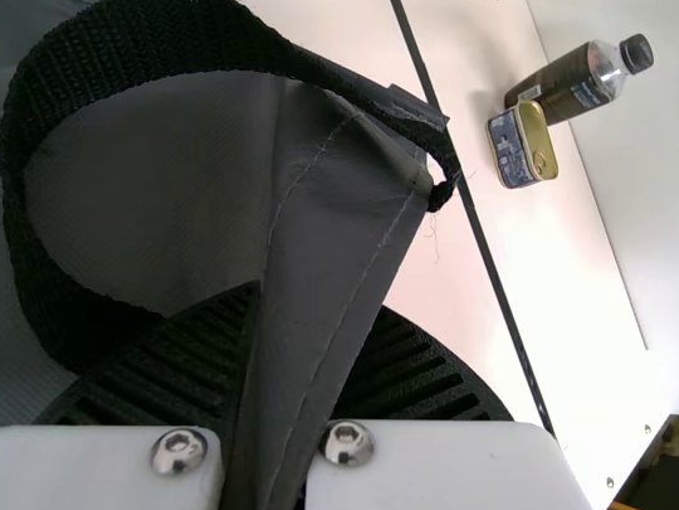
How far back from the lens is the spot at pixel column 557, row 421 (centimetres)? Leave out the unit.
=> 60.7
For this image, determine the depth of the spot at pixel column 513, row 164. [centimetres] Leave out the unit.
=> 61.4
How far apart, point to point, are the spot at pixel column 634, row 243 and the spot at pixel column 557, row 421 (centimetres)? Leave out the unit.
=> 32.5
Who's farther from the camera here, the spot at pixel column 634, row 243 or the spot at pixel column 639, row 501?
=> spot at pixel column 639, row 501
How far is the spot at pixel column 673, row 480 beyond the spot at pixel column 529, row 207 as seen from the camera (centimetres)? Leave out the unit.
=> 116.5
what is distance of the spot at pixel column 482, row 91 to the camera
[centimetres] Leave out the unit.
=> 64.3
